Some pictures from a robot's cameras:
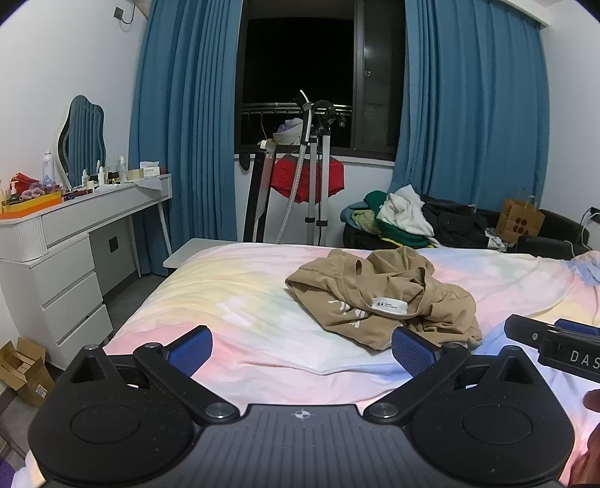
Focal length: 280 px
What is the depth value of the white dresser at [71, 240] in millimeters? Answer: ~841 millimeters
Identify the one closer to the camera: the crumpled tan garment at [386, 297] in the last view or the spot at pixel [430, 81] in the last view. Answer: the crumpled tan garment at [386, 297] in the last view
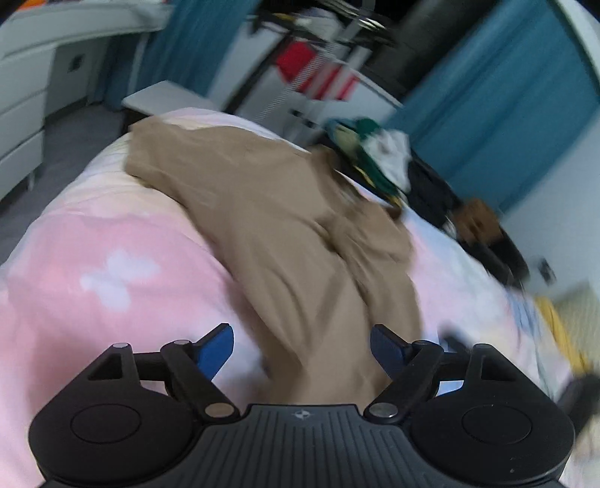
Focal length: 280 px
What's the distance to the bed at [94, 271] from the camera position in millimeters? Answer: ~206 millimeters
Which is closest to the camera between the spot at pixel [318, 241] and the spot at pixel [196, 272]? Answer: the spot at pixel [196, 272]
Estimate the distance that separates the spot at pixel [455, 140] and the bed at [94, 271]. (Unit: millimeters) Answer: ~2022 millimeters
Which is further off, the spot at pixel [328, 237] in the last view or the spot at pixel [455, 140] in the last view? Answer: the spot at pixel [455, 140] in the last view
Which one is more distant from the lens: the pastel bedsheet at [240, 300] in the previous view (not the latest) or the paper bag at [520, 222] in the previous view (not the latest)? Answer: the paper bag
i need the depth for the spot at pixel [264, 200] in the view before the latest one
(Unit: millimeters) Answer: ~1345 millimeters
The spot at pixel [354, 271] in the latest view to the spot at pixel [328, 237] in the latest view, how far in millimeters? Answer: ~67 millimeters
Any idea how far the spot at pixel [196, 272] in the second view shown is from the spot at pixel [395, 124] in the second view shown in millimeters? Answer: ~1725 millimeters
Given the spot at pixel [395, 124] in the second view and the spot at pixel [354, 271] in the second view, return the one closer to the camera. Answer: the spot at pixel [354, 271] in the second view
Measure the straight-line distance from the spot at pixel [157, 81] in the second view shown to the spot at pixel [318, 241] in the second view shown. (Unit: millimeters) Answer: ~1867 millimeters
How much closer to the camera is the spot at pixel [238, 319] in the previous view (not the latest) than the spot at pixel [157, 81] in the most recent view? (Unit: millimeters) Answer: 974 millimeters
